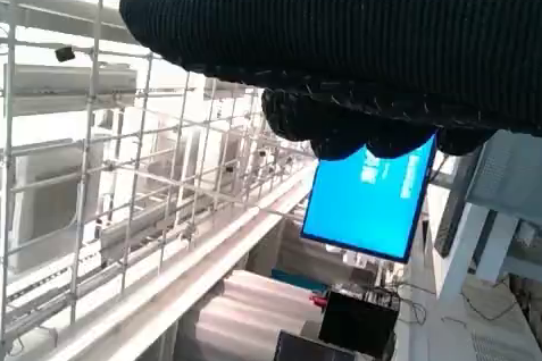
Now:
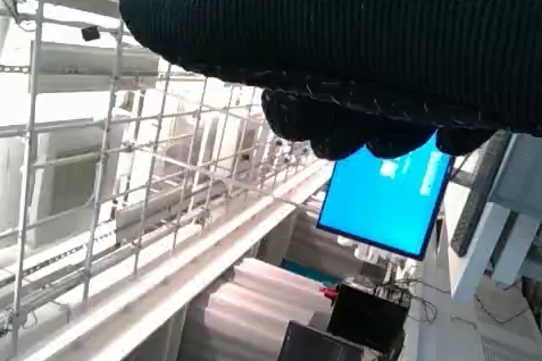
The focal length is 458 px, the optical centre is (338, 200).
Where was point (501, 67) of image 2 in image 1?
on the gripper
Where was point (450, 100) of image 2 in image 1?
on the gripper
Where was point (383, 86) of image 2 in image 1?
on the gripper
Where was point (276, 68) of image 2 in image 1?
on the gripper
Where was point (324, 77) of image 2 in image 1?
on the gripper
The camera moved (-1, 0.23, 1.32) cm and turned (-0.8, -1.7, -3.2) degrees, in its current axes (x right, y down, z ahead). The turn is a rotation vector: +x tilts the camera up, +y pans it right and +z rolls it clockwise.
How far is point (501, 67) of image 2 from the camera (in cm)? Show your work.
In image 1: it moves with the camera, so can't triangulate
Estimated depth ≈ 5.7 cm
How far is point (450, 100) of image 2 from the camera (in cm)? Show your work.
In image 1: it moves with the camera, so can't triangulate
Estimated depth ≈ 6.1 cm
